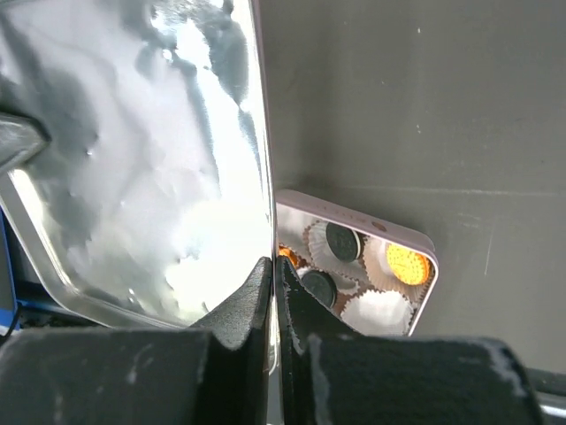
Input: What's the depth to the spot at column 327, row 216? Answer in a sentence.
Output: The spot at column 327, row 216 lies at roughly 32.7 cm from the camera.
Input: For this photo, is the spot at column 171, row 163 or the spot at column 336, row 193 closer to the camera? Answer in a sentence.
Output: Looking at the spot at column 171, row 163 and the spot at column 336, row 193, the camera sits closer to the spot at column 171, row 163.
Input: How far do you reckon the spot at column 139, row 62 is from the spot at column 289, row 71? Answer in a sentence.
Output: The distance from the spot at column 139, row 62 to the spot at column 289, row 71 is 22.1 cm.
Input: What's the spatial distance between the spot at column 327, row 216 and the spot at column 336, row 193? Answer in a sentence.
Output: The actual distance between the spot at column 327, row 216 and the spot at column 336, row 193 is close to 5.1 cm.
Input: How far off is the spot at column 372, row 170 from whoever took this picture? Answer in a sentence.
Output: The spot at column 372, row 170 has a depth from the camera of 35.2 cm.
